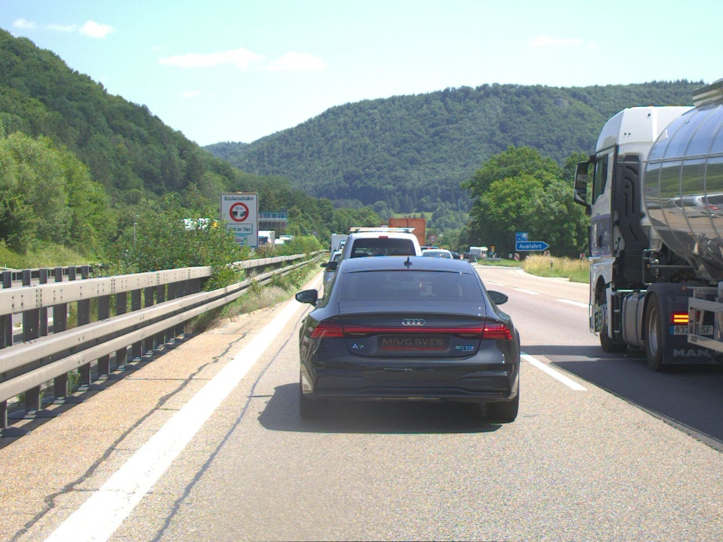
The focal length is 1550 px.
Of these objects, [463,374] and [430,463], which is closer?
[430,463]

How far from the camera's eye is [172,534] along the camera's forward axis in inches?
322

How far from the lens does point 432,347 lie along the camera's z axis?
1206cm

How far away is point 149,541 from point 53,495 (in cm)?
144

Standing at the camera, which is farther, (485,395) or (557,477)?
(485,395)

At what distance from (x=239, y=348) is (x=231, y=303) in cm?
459

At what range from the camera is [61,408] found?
13.7 metres

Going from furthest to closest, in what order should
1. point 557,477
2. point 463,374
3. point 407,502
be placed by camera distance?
1. point 463,374
2. point 557,477
3. point 407,502

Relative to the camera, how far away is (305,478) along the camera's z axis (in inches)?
394

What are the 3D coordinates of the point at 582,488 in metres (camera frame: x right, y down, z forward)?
(1.40, 1.37, 9.81)

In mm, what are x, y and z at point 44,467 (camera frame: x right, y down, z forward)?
(-2128, 1312, 10424)

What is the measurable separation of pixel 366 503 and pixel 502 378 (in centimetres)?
332

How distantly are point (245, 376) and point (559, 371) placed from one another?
157 inches

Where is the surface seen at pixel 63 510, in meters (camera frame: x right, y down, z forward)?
(-1.69, 1.35, 8.78)

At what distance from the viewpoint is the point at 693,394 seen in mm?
16284

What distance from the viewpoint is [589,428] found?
12.9 m

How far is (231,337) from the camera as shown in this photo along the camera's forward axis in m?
25.0

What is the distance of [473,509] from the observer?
29.5 ft

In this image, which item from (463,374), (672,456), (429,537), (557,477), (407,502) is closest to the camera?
(429,537)

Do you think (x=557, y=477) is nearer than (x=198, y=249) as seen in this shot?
Yes

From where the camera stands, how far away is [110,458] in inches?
430

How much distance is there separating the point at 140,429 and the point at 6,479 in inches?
112

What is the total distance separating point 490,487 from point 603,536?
1.77 m
